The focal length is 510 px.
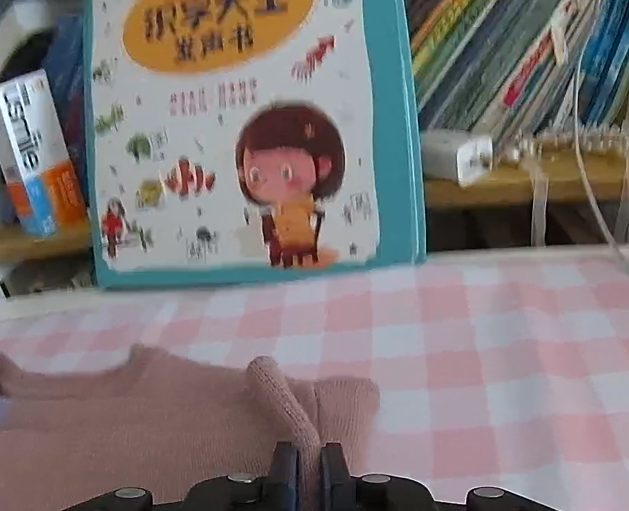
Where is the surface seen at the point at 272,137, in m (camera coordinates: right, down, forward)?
(-0.027, -0.077, 0.326)

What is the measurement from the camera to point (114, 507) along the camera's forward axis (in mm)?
77

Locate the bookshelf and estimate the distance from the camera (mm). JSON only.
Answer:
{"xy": [563, 80], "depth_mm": 358}

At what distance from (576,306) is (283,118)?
0.209 metres

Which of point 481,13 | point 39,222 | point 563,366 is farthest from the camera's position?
point 39,222

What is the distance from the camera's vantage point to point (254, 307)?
313 mm

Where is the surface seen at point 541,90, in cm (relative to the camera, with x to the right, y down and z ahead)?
(17.6, -13.4, 36.3)

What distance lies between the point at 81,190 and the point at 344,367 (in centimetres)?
33.3

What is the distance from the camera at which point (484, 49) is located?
358mm

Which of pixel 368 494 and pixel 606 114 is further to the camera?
pixel 606 114

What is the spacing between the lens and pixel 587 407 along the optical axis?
19.0 cm

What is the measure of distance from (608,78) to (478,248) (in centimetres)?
18.4

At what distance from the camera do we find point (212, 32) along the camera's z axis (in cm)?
32.9

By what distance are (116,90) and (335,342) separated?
25.0 centimetres

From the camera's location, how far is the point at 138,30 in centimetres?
34.4

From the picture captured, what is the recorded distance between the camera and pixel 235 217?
1.110 feet

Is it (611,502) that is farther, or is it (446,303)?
(446,303)

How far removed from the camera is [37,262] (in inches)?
18.29
